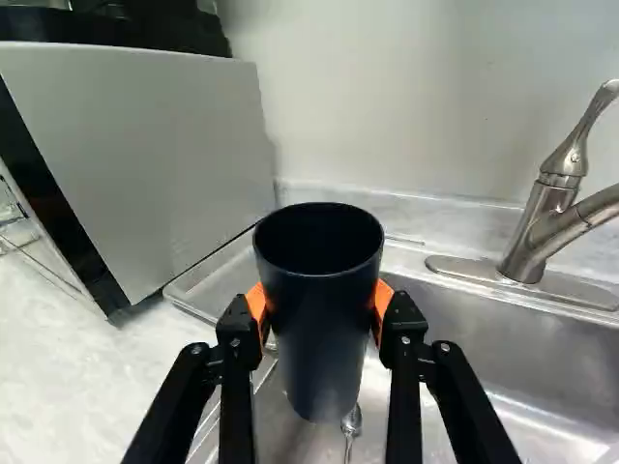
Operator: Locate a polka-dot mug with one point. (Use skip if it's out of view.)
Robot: skip
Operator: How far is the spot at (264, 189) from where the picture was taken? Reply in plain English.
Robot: Measured from the camera, the spot at (264, 189) is 50.6 centimetres away.
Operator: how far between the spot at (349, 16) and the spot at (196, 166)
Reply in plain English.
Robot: The segment joining the spot at (349, 16) and the spot at (196, 166) has a length of 35.8 centimetres.
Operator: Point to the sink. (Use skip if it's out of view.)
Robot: (465, 324)
